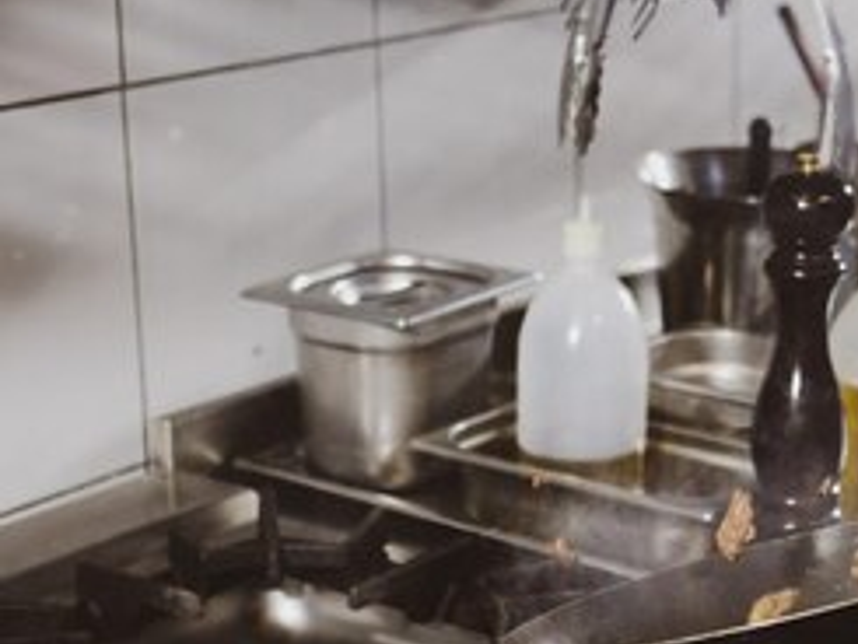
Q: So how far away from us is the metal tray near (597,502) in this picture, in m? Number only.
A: 2.278
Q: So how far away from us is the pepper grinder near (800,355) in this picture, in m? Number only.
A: 2.250
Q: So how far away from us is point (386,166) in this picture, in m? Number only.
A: 2.518
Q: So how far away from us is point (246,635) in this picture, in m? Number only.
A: 2.173
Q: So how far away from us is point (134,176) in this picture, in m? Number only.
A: 2.307
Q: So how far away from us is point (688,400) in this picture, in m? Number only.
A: 2.449
